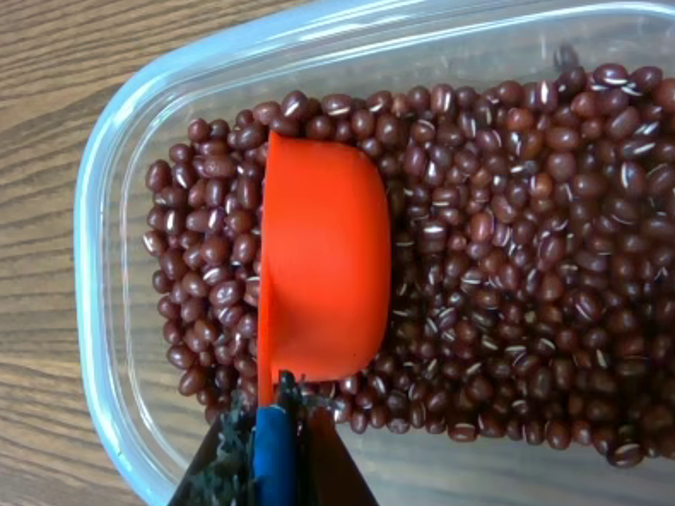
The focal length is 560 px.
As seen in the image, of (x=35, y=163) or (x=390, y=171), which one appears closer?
(x=390, y=171)

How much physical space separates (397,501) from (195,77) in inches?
5.77

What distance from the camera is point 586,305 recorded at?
141mm

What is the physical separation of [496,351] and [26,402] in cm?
21.5

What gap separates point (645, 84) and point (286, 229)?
0.08 meters

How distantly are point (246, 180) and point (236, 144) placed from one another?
0.035ft

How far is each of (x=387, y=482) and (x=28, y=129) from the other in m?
0.22

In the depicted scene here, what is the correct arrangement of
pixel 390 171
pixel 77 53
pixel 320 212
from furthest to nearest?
pixel 77 53
pixel 390 171
pixel 320 212

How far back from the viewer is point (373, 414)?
0.16m

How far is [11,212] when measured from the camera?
0.25 meters

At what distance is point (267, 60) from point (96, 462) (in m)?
0.20

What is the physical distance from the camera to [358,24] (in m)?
0.11

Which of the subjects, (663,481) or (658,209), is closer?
(658,209)

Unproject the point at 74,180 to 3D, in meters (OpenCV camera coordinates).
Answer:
(-0.116, -0.032, 0.235)

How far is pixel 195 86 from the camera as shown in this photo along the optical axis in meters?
0.13

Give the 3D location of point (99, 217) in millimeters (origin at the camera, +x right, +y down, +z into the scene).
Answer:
(-60, -9, 136)

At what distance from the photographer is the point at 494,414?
149 mm

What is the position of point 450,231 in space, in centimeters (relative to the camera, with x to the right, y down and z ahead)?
(3.0, -0.6, 15.1)

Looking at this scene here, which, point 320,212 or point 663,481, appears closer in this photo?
point 320,212

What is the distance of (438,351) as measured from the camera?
158 mm

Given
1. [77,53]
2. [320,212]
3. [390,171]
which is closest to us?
[320,212]

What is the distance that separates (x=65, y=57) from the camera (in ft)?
0.77

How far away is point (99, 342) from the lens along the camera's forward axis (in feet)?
0.45
